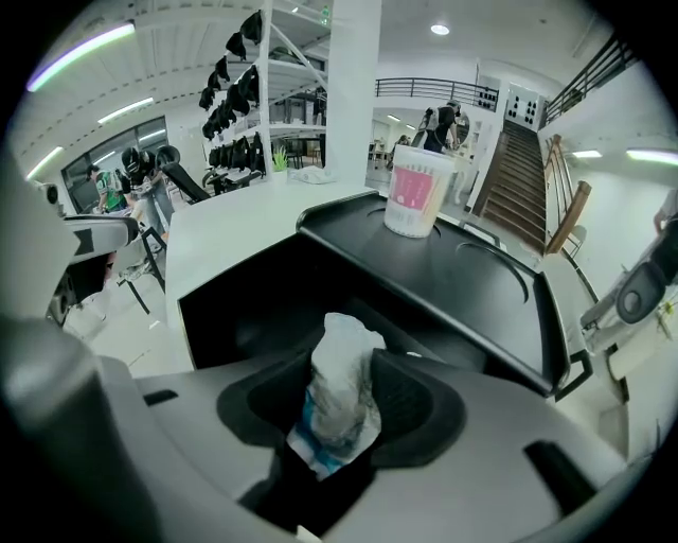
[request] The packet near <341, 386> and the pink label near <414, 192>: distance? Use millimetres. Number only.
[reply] 155
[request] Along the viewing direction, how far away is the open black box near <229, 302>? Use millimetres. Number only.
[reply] 123
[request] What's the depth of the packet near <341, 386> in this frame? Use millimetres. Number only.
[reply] 86
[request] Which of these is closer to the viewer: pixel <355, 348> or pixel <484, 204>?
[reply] pixel <355, 348>
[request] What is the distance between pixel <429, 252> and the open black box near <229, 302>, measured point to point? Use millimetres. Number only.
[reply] 181
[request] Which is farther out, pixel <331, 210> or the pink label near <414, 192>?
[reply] pixel <331, 210>
